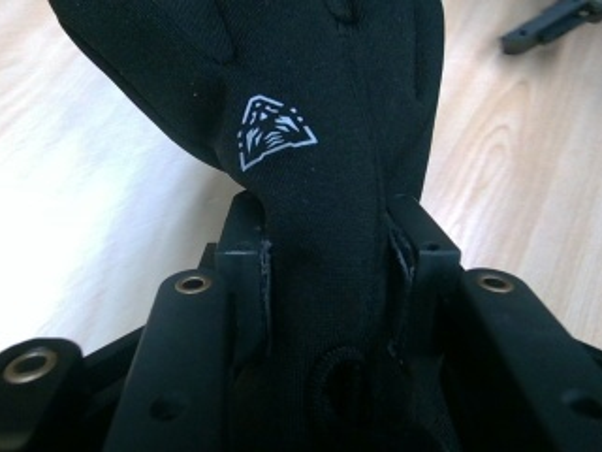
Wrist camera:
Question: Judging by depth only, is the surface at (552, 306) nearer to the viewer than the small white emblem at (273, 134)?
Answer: No.

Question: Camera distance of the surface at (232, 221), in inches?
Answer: It's roughly 3.7 in from the lens.

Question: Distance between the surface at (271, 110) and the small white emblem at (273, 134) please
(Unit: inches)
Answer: Somewhere around 0.2 in.

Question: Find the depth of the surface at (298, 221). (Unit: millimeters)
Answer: The camera is 89 mm from the surface at (298, 221).

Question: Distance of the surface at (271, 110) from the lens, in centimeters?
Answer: Around 9.2 cm.

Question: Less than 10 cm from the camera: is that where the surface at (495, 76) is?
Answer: No.

